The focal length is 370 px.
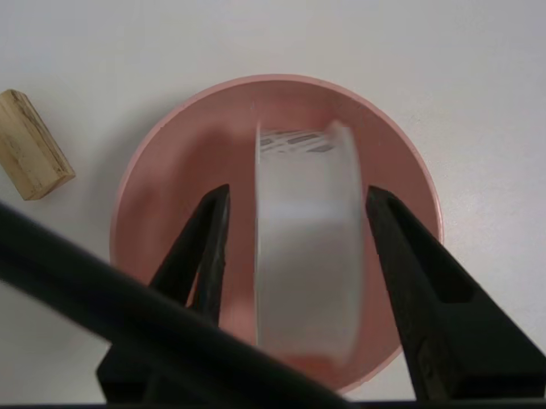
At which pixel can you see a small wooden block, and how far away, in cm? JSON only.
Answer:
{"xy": [21, 144], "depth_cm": 21.9}

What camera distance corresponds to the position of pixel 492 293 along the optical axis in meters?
0.242

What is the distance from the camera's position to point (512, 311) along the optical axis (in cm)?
24.3

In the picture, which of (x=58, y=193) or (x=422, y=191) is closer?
(x=422, y=191)

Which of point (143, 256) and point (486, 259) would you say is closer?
point (143, 256)

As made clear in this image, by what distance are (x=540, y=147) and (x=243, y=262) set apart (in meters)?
0.210

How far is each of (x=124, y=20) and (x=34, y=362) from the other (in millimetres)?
231

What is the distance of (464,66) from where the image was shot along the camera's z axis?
240 mm

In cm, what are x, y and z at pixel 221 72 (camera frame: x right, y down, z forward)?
(-3.3, -8.5, 23.6)

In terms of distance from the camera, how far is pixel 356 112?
0.173 m

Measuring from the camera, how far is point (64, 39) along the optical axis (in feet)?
0.766

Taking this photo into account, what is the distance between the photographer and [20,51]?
23.3 centimetres

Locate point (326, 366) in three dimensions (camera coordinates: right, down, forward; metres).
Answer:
(0.025, 0.077, 0.173)

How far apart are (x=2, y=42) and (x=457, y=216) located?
0.316 meters

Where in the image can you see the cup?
(307, 239)

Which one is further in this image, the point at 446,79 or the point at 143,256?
the point at 446,79

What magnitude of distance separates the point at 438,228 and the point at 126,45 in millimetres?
215

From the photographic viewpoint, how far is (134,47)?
235 mm

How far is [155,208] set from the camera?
0.188 m

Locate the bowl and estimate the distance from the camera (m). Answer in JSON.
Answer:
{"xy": [178, 147], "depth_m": 0.183}
